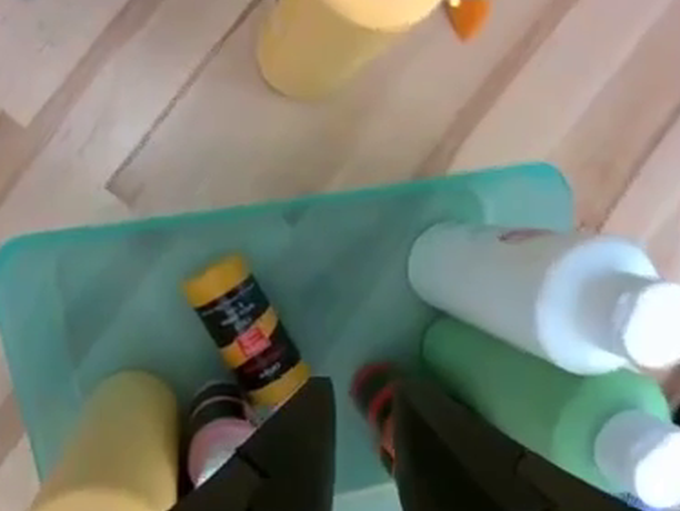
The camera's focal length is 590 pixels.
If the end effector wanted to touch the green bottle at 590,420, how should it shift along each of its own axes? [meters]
right by 0.085 metres; down by 0.055 metres; forward by 0.085 metres
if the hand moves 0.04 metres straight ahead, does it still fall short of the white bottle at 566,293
yes
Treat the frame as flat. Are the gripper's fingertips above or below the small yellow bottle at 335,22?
below
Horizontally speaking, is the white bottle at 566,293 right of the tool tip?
yes
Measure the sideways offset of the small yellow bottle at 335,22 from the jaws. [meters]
left by 0.006 metres
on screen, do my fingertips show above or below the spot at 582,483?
above
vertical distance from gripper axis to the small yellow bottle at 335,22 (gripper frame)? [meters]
up by 0.074 metres
